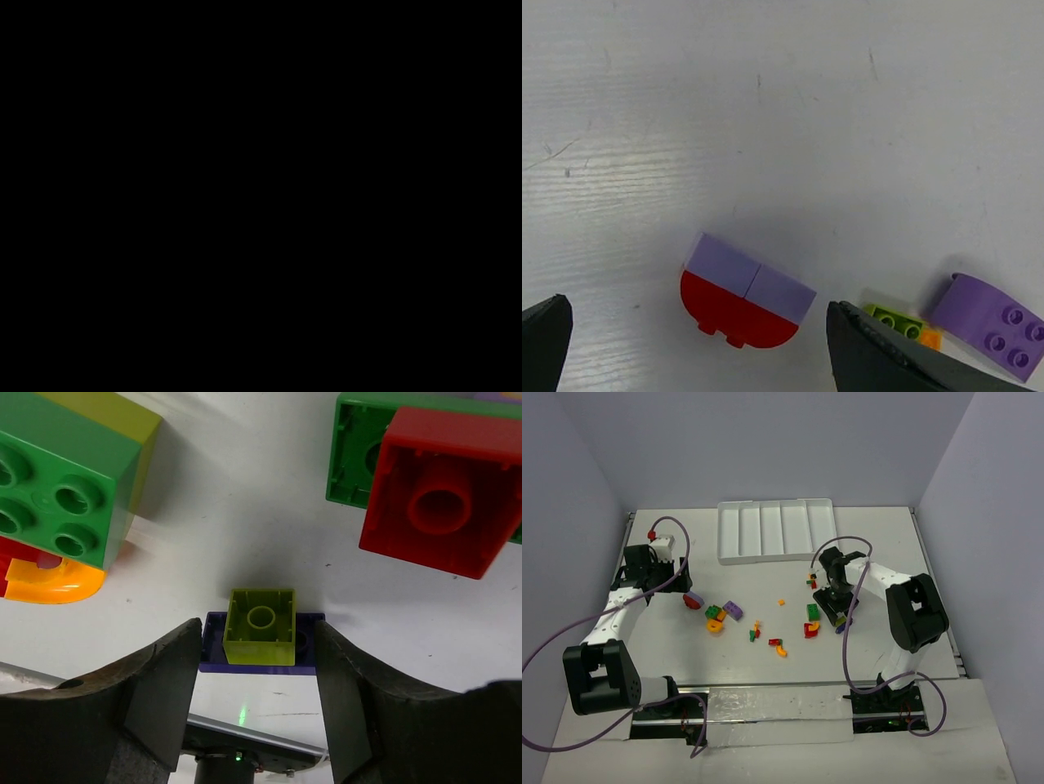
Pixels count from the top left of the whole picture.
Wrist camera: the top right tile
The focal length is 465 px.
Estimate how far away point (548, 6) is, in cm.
23.4
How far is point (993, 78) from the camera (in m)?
0.261
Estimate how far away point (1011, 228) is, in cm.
27.0
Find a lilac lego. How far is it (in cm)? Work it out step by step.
Position in the image: (992, 324)
Endpoints: (975, 349), (1009, 296)
Apparent size = √((1009 - 975)² + (349 - 296)²) = 63 px
Physical size ≈ 3.2 cm
Depth = focal length × physical size / apparent size = 465 × 3.2 / 63 = 23.6 cm
